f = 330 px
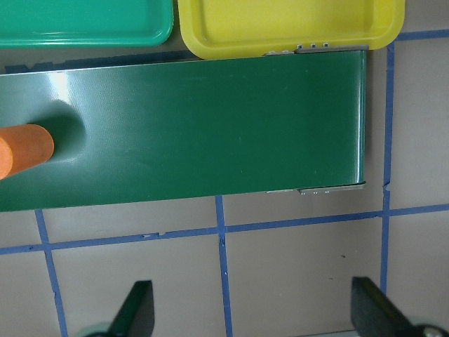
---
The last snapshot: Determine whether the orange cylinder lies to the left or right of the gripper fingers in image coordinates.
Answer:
left
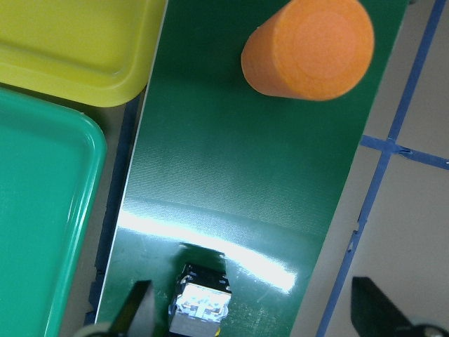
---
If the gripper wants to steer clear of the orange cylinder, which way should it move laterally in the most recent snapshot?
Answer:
left
